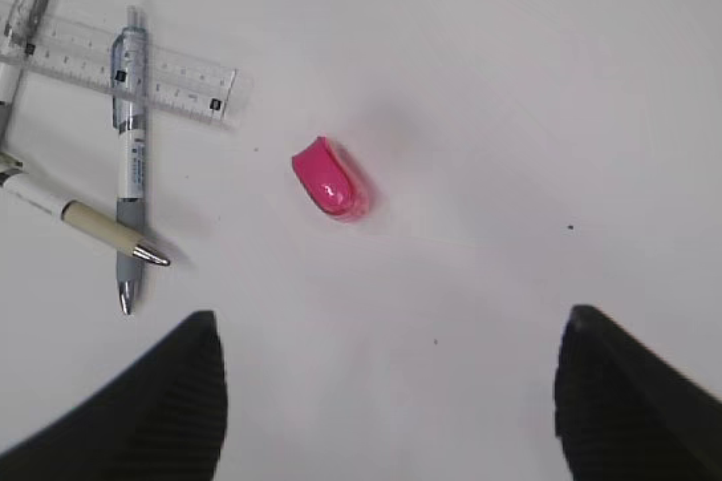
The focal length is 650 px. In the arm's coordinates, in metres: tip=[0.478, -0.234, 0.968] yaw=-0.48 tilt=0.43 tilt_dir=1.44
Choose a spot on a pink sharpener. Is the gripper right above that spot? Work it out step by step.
Pink sharpener: pixel (327, 178)
Where the gripper would land: (439, 235)
Error right in the image: about -0.046 m
Error up in the image: about 0.027 m
Image right, in the arm's axes = (cos(yaw), sin(yaw)) = (cos(-0.48), sin(-0.48)) = (0.887, -0.462)
Image up, in the arm's axes = (-sin(yaw), cos(yaw)) = (0.462, 0.887)
Move = error right * image right + error up * image up = -0.046 * (0.887, -0.462) + 0.027 * (0.462, 0.887) = (-0.028, 0.045) m
Target = tip + move = (0.478, -0.234) + (-0.028, 0.045) = (0.450, -0.189) m
Length of the move = sqrt((-0.028)^2 + 0.045^2) = 0.053 m
Lined up (within 0.02 m)? 0.053 >= 0.02, so no
